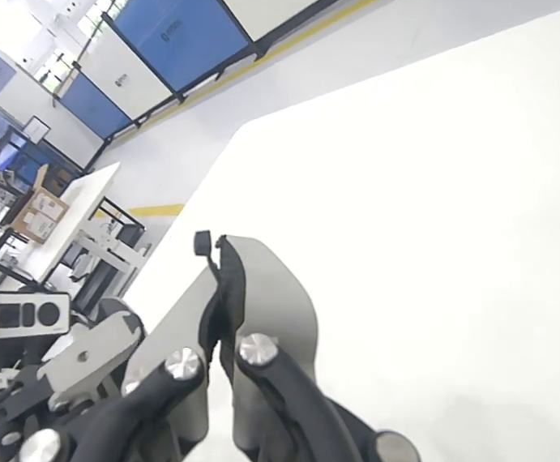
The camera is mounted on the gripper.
Q: Okay, how far behind pixel (x=247, y=391) does pixel (x=477, y=119) sit? (Unit: cm) Return JSON.
A: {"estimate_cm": 27}
Q: So how far away from us is pixel (x=219, y=62) in this picture? (Unit: cm) Return JSON.
A: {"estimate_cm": 330}
Q: Estimate the camera's range to pixel (x=356, y=51). (Unit: cm) Return JSON.
A: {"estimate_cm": 212}
Q: How far back from the lens is pixel (x=439, y=159)? (Unit: cm) Return JSON.
A: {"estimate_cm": 35}
Q: is pixel (x=498, y=200) closer than 16 cm to the camera
Return JSON.
A: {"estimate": false}
